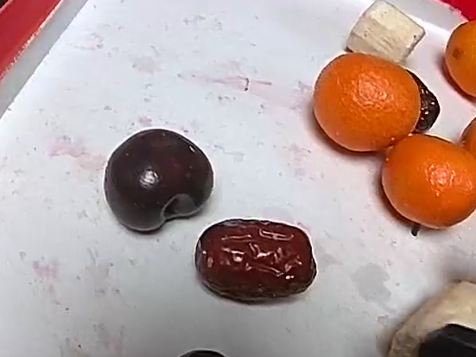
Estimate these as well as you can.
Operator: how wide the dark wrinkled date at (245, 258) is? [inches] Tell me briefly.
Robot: 0.8 inches wide.
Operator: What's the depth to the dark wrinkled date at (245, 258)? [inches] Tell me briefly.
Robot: About 5.3 inches.
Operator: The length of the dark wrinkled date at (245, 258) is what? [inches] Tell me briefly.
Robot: Somewhere around 1.2 inches.
